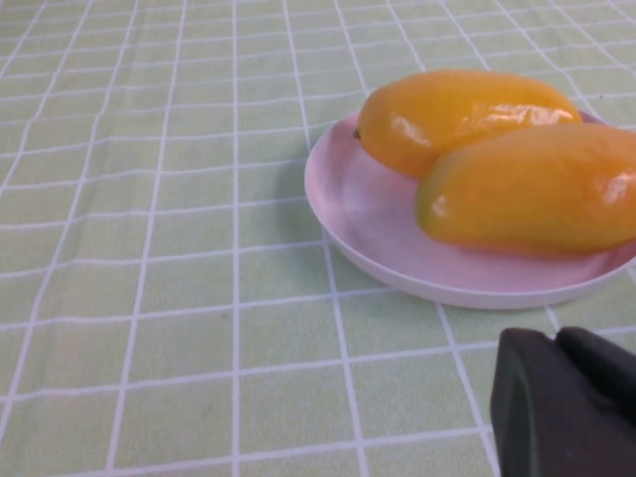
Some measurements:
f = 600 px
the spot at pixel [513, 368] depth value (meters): 0.101
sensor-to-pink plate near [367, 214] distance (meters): 0.339
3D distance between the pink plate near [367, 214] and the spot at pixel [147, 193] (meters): 0.135
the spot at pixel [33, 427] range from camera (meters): 0.250
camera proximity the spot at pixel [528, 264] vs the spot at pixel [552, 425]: spot at pixel [552, 425]
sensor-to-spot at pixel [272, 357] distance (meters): 0.271
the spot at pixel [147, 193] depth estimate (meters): 0.368
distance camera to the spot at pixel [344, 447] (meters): 0.237
